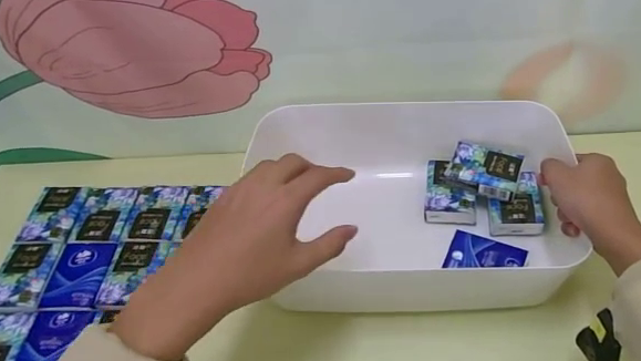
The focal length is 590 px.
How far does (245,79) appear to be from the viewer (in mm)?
603

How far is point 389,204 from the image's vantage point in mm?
629

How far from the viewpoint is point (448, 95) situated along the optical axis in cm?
61.5

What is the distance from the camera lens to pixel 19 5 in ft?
1.738

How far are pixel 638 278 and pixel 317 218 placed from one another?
0.318 meters

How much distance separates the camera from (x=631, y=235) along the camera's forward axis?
0.423 meters

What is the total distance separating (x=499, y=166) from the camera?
23.10 inches

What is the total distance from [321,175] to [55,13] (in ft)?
0.961

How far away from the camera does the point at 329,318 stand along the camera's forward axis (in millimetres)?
589

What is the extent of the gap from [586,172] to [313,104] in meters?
0.294

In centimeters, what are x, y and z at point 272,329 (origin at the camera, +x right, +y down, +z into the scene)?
(-4.1, 15.1, 59.0)

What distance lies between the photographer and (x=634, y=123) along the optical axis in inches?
25.49

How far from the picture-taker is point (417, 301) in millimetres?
564

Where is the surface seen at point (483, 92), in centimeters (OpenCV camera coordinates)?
(17.2, -10.2, 60.7)

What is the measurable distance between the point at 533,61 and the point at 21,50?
491 mm

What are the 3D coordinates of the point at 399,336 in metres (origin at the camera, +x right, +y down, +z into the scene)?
(0.075, 0.158, 0.567)

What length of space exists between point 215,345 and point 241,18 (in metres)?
0.333
